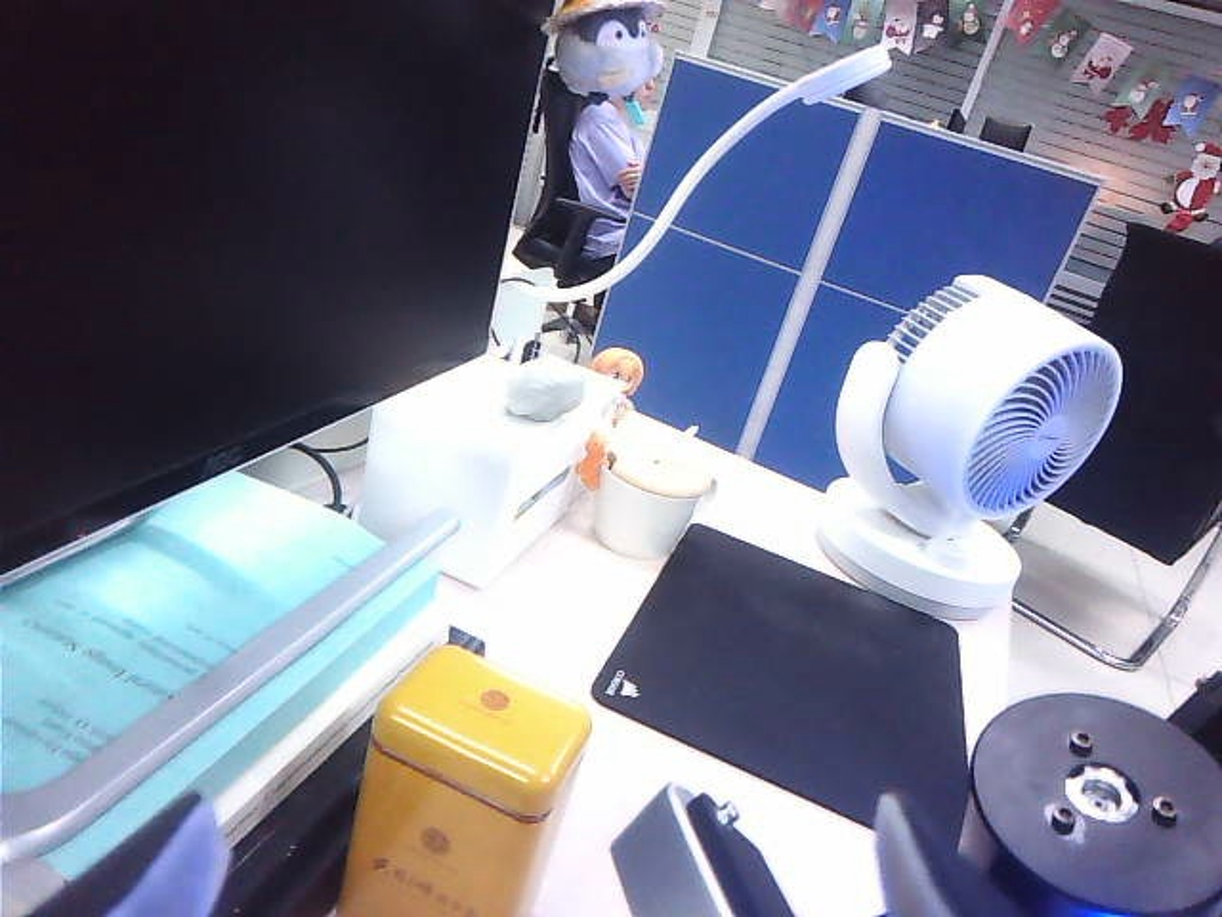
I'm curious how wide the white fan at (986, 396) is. Approximately 8.7 in.
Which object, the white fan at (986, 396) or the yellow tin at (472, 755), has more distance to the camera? The white fan.
